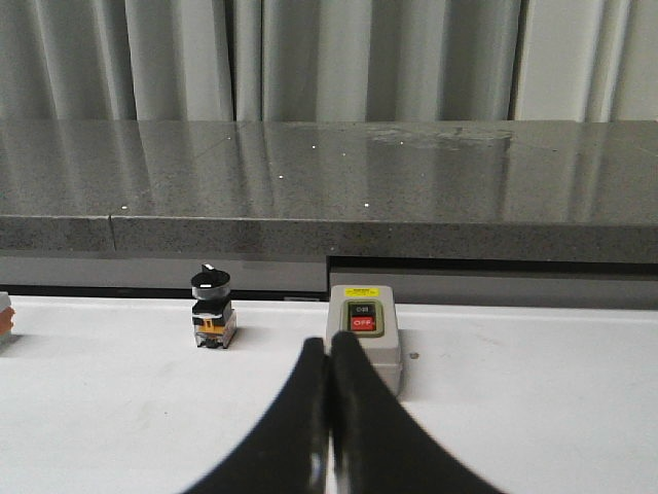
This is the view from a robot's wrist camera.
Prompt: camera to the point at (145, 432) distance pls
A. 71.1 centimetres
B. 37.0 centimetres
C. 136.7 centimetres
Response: B. 37.0 centimetres

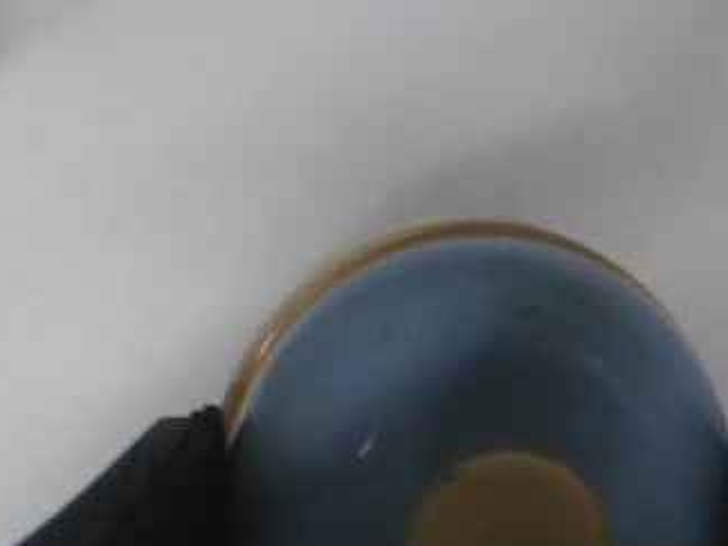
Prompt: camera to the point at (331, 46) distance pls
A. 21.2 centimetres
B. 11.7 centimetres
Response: A. 21.2 centimetres

